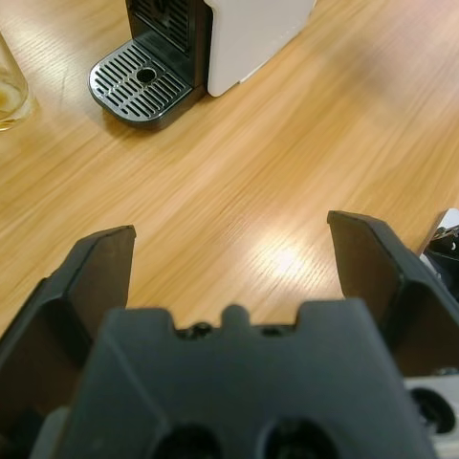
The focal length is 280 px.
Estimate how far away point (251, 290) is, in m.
0.267
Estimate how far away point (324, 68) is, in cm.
35.2
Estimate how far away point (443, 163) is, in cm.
34.1
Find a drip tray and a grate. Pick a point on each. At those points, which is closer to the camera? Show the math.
Drip tray: pixel (131, 83), depth: about 27.5 cm
Grate: pixel (167, 16), depth: about 23.4 cm
Compare the depths: 23.4 < 27.5
Closer to the camera: grate
